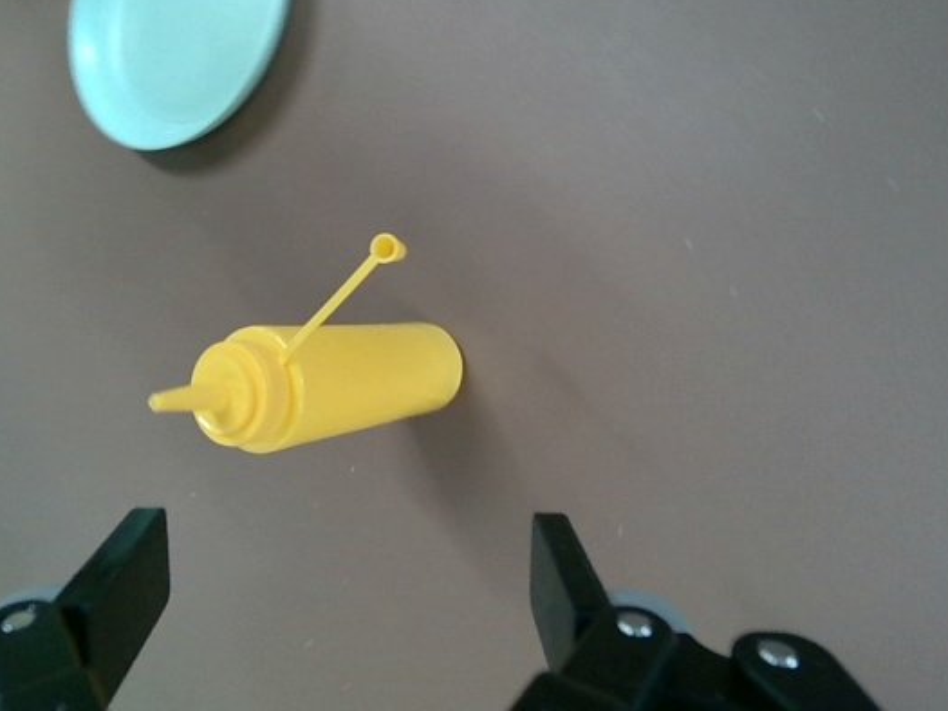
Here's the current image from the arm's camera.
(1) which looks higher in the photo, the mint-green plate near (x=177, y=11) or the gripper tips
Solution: the mint-green plate near (x=177, y=11)
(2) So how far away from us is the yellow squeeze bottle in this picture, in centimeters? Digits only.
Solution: 24.5
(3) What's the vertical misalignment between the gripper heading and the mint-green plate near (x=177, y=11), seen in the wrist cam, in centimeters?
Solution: 20.8 up
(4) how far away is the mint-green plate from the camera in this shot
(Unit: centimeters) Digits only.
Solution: 48.0
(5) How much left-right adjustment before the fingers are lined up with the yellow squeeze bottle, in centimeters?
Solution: 3.3 left
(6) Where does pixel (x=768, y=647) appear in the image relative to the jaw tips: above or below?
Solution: below
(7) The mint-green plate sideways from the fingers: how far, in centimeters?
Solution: 14.0 left
